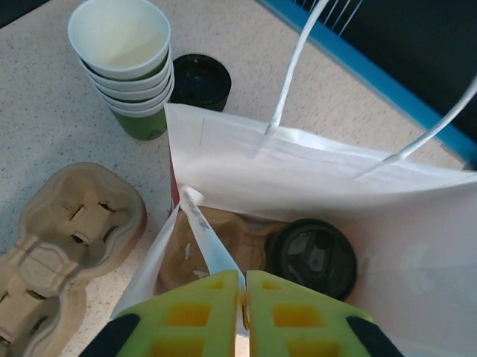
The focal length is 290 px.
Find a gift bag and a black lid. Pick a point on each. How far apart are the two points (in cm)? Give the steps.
Gift bag: at (405, 212), depth ≈ 24.2 cm
Black lid: at (308, 253), depth ≈ 29.0 cm
Gap in the image plane ≈ 8.4 cm
Depth gap = 29.0 - 24.2 = 4.8 cm
Straight-line distance = √(gap in the image plane² + depth gap²) = √(8.4² + 4.8²) = 9.7 cm
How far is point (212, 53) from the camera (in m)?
0.49
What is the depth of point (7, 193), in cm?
36.6
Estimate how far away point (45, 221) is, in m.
0.29
